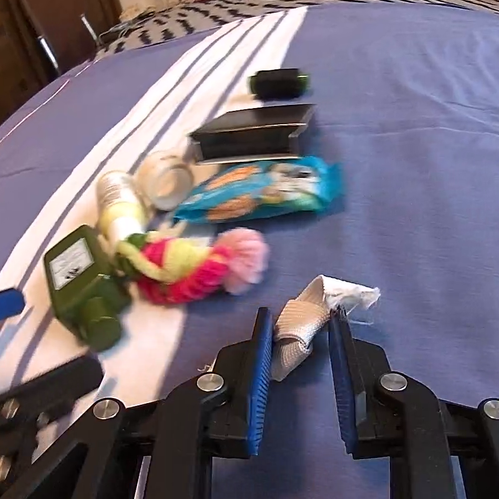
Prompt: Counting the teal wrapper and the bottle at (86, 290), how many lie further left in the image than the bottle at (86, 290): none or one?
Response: None.

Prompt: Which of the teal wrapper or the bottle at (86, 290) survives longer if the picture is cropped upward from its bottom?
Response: The teal wrapper.

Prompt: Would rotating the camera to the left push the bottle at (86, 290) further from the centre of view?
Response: No.

